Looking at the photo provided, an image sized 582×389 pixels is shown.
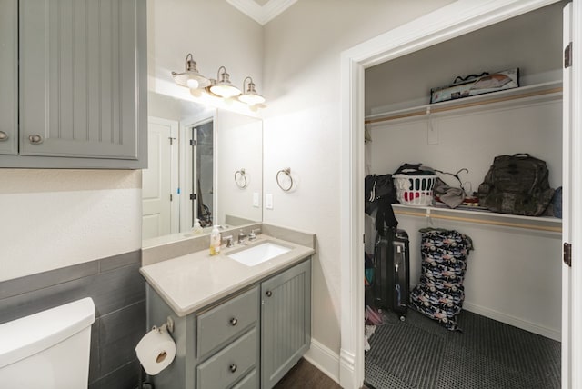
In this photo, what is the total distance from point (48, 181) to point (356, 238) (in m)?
1.65

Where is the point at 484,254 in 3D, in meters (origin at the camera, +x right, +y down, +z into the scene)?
(1.80, 0.56, 2.05)

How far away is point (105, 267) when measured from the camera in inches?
46.2

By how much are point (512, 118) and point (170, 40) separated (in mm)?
2710

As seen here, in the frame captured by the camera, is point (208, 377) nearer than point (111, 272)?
Yes

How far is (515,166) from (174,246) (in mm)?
2657

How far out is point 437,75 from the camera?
7.24 feet

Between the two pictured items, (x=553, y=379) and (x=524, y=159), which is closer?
(x=553, y=379)

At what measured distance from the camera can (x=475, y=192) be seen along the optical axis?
205cm

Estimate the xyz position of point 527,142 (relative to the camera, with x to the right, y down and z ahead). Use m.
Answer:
(1.96, -0.43, 1.82)

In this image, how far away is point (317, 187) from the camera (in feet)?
5.23

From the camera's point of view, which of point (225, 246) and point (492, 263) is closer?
point (225, 246)

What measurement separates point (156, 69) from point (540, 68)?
112 inches

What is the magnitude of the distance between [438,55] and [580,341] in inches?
94.6

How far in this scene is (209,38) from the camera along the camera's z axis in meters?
1.58

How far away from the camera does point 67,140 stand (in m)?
0.84

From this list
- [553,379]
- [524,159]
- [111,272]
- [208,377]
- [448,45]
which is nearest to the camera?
[208,377]

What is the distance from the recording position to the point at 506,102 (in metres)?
1.85

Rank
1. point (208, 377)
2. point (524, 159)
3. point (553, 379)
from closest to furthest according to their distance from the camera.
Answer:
point (208, 377) → point (553, 379) → point (524, 159)

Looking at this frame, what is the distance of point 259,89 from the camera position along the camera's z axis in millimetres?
1938

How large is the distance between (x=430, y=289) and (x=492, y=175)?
116 centimetres

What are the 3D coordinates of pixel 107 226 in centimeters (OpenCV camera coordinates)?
(-99, 17, 118)

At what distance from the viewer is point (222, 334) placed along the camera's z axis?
104 centimetres
